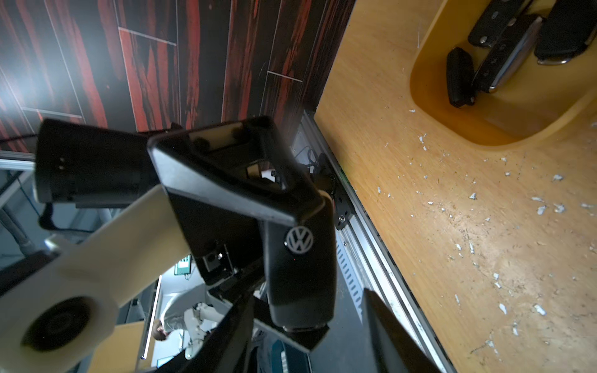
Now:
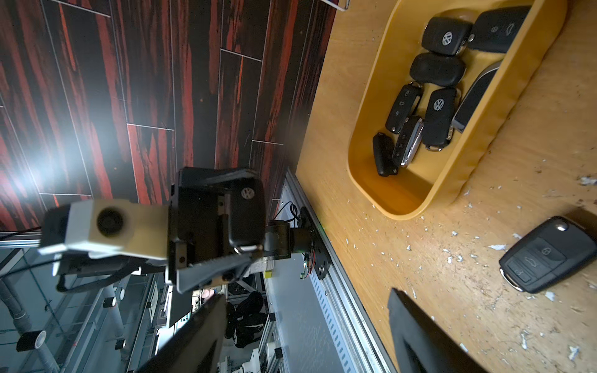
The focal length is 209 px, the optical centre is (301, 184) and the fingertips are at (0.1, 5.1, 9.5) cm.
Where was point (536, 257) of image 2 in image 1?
out of view
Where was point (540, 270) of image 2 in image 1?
out of view
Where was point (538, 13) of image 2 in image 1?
out of view
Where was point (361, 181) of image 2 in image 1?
[427, 110]
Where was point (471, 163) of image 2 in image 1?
out of view
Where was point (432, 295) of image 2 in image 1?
[500, 251]
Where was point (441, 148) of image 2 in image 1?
[569, 58]
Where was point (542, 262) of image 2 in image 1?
out of view
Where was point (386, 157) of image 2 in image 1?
[464, 81]
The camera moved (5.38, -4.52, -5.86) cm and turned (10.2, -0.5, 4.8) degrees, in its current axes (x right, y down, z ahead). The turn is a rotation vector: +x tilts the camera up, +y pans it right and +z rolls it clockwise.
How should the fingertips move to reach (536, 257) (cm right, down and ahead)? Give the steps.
Match in image 1: out of view, so can't triangulate
Depth ≈ 16.9 cm
Right of the camera ≈ 19.1 cm
Down from the camera ≈ 5.6 cm
From the fingertips = (right, down, depth) − fingertips = (19.1, 5.6, 16.9) − (0.1, 5.1, 9.5) = (19.0, 0.5, 7.4) cm
Between the fingers? no
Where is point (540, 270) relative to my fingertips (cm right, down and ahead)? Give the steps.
Match in image 1: out of view, so can't triangulate
Depth ≈ 16.7 cm
Right of the camera ≈ 19.2 cm
Down from the camera ≈ 6.5 cm
From the fingertips = (right, down, depth) − fingertips = (19.2, 6.5, 16.7) − (0.1, 5.1, 9.5) = (19.1, 1.4, 7.2) cm
Between the fingers? no
